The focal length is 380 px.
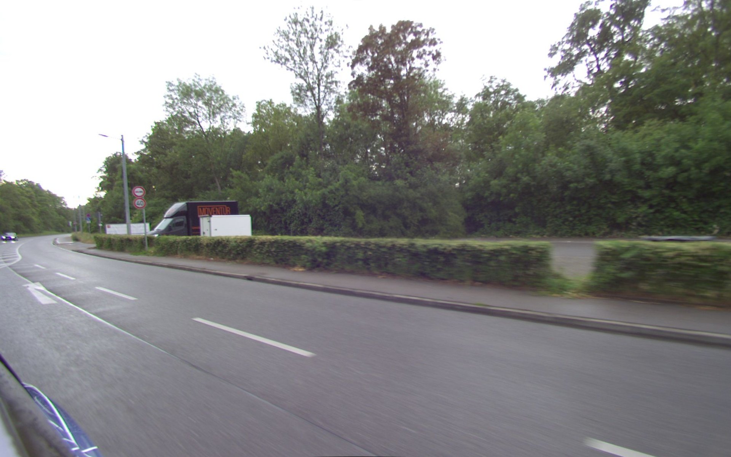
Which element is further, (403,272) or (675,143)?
(675,143)

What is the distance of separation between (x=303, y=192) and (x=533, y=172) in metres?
17.6

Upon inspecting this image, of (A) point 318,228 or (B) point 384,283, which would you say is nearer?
(B) point 384,283

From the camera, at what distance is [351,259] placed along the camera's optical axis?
10596 millimetres

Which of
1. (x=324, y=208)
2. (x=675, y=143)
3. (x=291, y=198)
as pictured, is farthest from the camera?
(x=291, y=198)

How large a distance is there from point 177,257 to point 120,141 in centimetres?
2010

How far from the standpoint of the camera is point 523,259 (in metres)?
7.42

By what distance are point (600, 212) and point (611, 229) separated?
1147 mm

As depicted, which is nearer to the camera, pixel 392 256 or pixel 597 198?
pixel 392 256

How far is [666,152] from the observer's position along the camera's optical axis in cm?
1835

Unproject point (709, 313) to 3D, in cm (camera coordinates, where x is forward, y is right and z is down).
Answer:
(556, 512, 123)

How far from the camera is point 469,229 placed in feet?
91.3

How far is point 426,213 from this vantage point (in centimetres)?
2479

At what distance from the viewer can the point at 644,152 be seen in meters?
21.2

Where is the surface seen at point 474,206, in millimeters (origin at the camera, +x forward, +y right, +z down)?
(28929, 8770, -1488)

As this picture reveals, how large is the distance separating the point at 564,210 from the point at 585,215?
1143mm

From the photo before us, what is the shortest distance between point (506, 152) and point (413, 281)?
57.7 ft

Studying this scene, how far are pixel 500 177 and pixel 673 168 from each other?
9.17 metres

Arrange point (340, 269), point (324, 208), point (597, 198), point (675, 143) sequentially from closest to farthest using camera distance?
point (340, 269) < point (675, 143) < point (597, 198) < point (324, 208)

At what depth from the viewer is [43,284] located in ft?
37.7

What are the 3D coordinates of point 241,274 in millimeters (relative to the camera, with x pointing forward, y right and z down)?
(11838, -3688, 1431)

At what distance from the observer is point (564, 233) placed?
22456 millimetres

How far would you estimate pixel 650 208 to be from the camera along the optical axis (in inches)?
779
